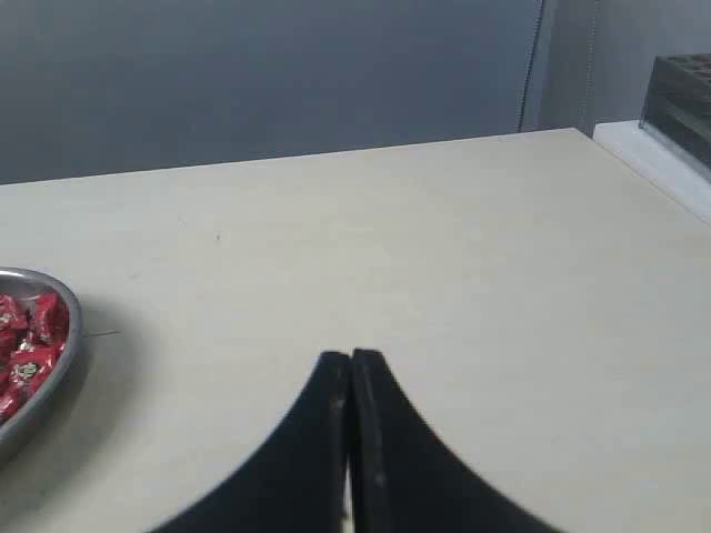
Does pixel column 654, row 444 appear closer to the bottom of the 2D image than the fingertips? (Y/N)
Y.

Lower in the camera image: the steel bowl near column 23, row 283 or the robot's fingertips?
The robot's fingertips.

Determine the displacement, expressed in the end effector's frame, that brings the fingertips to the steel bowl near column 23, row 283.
24.8 cm to the left, then 10.5 cm down, then 28.5 cm forward.

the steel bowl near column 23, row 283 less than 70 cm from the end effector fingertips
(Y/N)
Y.

